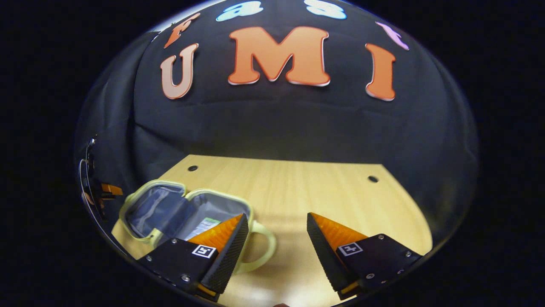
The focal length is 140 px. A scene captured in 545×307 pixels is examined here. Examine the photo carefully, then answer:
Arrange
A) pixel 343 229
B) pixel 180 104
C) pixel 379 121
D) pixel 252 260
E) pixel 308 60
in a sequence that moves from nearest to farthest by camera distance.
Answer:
pixel 343 229, pixel 252 260, pixel 308 60, pixel 379 121, pixel 180 104

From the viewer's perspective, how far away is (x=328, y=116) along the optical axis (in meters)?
0.459

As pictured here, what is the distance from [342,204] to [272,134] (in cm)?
39.4

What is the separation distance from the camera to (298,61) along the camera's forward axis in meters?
0.344

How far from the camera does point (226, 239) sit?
0.090m

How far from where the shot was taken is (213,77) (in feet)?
1.316

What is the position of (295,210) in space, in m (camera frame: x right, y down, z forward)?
(0.064, 0.185, 0.382)

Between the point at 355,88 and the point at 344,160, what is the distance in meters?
0.367

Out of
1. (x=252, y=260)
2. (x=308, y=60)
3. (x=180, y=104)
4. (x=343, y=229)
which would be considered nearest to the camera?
(x=343, y=229)

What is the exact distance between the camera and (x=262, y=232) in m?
0.275

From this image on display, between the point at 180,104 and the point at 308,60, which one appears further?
the point at 180,104

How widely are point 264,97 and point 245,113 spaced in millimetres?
99

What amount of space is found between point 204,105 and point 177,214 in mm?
463

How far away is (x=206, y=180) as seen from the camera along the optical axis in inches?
19.77

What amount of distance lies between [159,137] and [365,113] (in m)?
1.049

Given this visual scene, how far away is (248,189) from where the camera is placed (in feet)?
1.545

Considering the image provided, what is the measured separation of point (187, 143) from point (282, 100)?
53.4cm

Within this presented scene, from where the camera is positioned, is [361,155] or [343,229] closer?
[343,229]

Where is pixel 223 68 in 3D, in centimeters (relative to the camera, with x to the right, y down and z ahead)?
(-18.6, -36.5, 37.9)

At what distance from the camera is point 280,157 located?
24.10 inches

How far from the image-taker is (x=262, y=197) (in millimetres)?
433

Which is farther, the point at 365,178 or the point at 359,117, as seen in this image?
the point at 365,178

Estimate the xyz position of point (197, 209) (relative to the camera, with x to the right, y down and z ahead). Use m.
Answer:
(-0.237, 0.182, 0.345)
